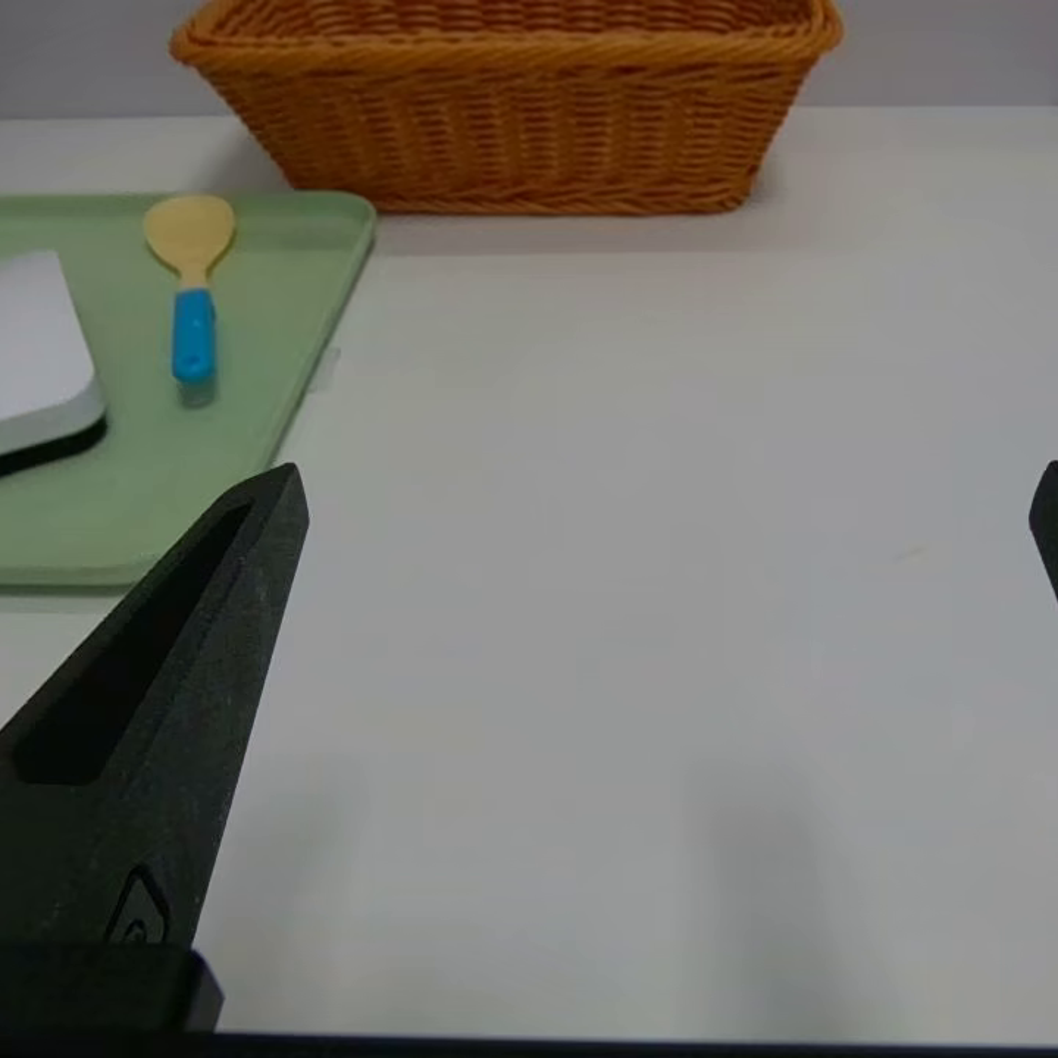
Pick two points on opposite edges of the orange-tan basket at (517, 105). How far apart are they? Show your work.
True size ≈ 24.6 cm
Edges: (231, 108), (789, 108)
Apparent size = 789 - 231 = 558 px
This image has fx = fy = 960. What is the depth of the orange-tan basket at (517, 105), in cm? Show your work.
Depth = focal length · true size / apparent size = 960 · 24.6 / 558 = 42.3 cm
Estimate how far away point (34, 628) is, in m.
0.263
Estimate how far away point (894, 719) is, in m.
0.236
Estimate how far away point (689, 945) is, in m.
0.195
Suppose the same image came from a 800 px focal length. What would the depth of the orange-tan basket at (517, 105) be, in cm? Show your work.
Depth = focal length · true size / apparent size = 800 · 24.6 / 558 = 35.3 cm
